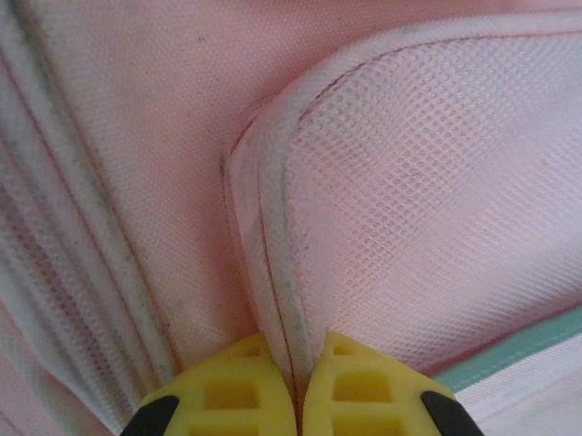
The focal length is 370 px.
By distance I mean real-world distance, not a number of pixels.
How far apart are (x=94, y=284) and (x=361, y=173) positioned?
0.196ft

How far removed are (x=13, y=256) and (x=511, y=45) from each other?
0.351ft

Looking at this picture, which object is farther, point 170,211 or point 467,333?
point 467,333

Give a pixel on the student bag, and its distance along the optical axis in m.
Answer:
[164,134], 0.072 m

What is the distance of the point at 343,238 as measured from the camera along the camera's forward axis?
0.262ft

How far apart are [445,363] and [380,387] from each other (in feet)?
0.157

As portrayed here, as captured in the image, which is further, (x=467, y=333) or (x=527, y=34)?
(x=467, y=333)

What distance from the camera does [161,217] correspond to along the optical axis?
0.246 feet

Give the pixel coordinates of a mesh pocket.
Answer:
(443,200)

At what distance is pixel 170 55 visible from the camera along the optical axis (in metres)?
0.069

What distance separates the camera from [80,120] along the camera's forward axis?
0.066 m

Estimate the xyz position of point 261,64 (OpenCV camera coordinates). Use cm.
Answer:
(-0.6, -3.1, 7.5)

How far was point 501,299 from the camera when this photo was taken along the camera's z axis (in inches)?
4.09

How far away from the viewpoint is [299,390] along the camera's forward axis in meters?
0.072

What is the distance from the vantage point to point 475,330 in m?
0.105

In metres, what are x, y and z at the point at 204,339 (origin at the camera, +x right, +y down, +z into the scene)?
(-0.020, 0.028, 0.086)

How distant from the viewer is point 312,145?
6.9cm

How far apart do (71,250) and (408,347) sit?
0.085 meters
